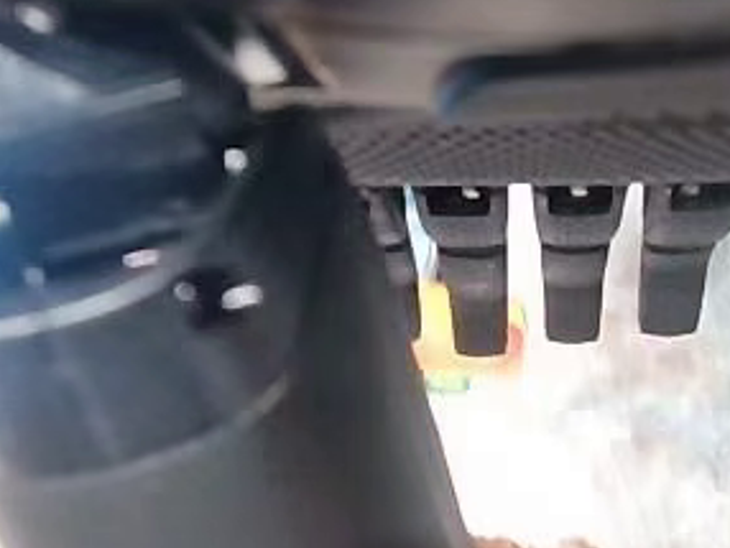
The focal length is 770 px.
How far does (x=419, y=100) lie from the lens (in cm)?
6.5

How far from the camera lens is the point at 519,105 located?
6.4 centimetres

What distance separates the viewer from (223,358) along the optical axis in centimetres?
6.8

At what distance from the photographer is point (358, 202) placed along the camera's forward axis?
7.7cm

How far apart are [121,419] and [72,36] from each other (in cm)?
2.8

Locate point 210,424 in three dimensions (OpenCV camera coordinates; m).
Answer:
(-0.013, 0.013, 0.069)

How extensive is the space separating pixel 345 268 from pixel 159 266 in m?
0.017

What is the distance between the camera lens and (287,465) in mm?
73

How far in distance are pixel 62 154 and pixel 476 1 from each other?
0.034m

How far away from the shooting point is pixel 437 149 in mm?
76

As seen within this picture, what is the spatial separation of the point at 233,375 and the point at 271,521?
0.051 feet

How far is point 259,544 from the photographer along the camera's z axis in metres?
0.074

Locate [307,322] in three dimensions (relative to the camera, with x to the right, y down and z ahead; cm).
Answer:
(-0.5, 0.4, 7.2)

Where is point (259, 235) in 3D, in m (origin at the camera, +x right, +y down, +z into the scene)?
(-0.009, -0.003, 0.068)

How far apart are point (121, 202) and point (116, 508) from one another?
0.026 meters

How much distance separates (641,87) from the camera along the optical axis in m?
0.060

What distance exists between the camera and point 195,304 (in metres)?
0.066
